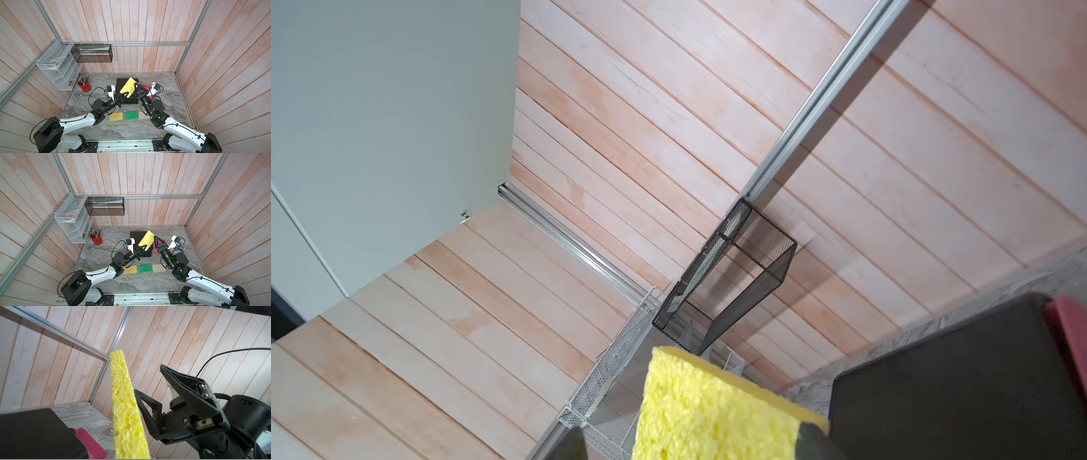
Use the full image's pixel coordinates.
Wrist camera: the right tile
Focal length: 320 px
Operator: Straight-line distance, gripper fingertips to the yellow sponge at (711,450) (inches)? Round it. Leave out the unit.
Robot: 1
